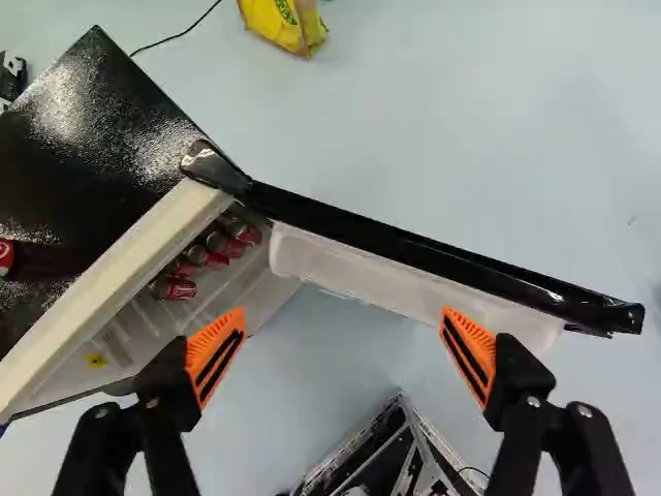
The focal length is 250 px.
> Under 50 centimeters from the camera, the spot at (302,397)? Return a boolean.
False
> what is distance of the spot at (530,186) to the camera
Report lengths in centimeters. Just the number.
108.4
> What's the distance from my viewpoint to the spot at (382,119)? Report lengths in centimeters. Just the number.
119.8
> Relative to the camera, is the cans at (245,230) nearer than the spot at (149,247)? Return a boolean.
False
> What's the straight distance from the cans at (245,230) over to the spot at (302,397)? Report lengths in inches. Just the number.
30.0
